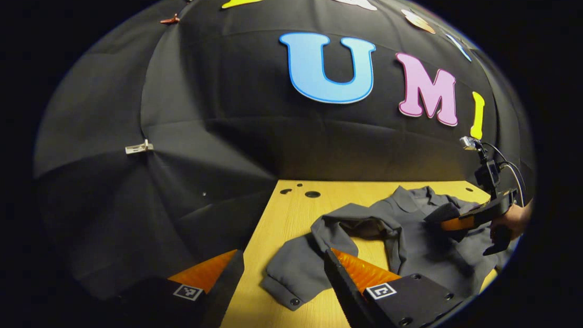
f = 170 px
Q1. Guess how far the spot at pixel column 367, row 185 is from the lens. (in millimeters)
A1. 609 millimeters.

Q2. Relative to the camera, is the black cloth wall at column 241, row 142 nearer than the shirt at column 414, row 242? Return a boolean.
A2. False

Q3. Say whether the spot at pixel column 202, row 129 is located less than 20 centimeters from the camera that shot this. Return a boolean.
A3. False

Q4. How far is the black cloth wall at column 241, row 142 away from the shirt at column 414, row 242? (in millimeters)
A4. 611 millimeters.

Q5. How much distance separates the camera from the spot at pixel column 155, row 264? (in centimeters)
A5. 31.4 centimeters.

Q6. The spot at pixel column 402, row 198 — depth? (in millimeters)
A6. 464 millimeters.

